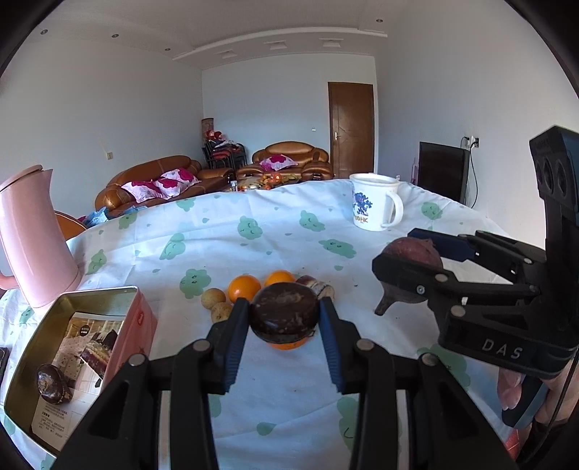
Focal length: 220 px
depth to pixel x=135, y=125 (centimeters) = 226.3
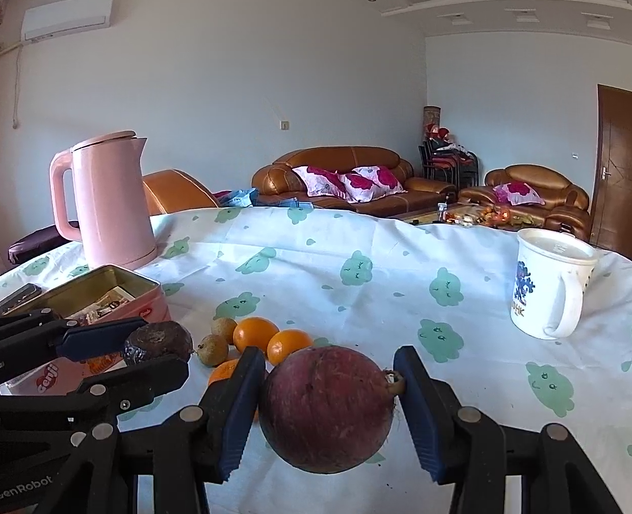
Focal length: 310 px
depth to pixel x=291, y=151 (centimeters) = 304.7
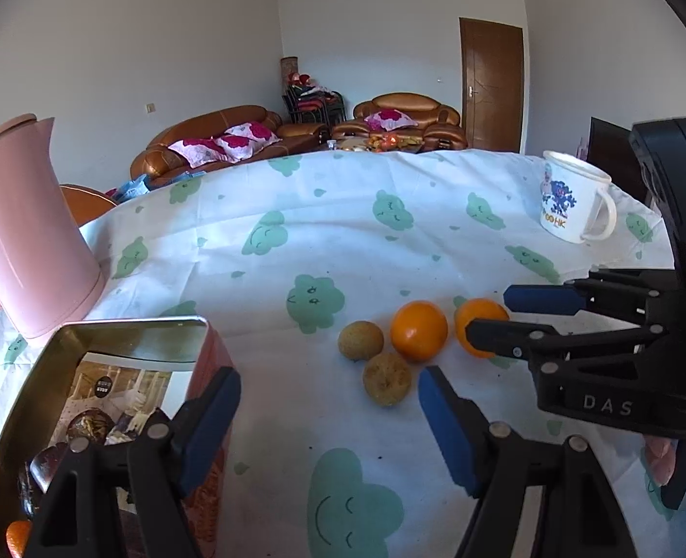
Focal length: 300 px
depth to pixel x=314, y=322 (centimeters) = 20.5
